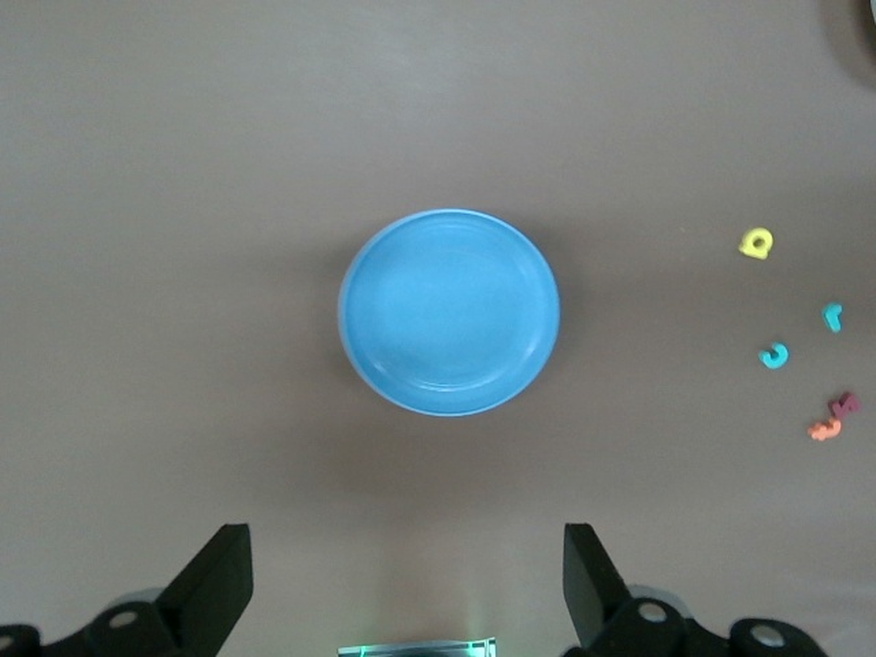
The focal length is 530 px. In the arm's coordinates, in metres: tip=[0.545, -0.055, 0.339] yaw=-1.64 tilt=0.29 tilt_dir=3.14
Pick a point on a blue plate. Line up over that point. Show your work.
Blue plate: pixel (448, 307)
Going straight down, the gripper lands at: (422, 263)
Offset right in the image ≈ 0.023 m
Offset up in the image ≈ -0.042 m
Image right, in the arm's axes = (cos(yaw), sin(yaw)) = (cos(-1.64), sin(-1.64)) = (-0.069, -0.998)
Image up, in the arm's axes = (-sin(yaw), cos(yaw)) = (0.998, -0.069)
Move = offset right × image right + offset up × image up = 0.023 × (-0.069, -0.998) + (-0.042) × (0.998, -0.069) = (-0.044, -0.020) m
Goal = tip + move = (0.545, -0.055) + (-0.044, -0.020) = (0.501, -0.075) m
Distance to move = √((-0.044)² + (-0.020)²) = 0.048 m
Lined up already (within 0.02 m)? 0.048 ≥ 0.02, so no
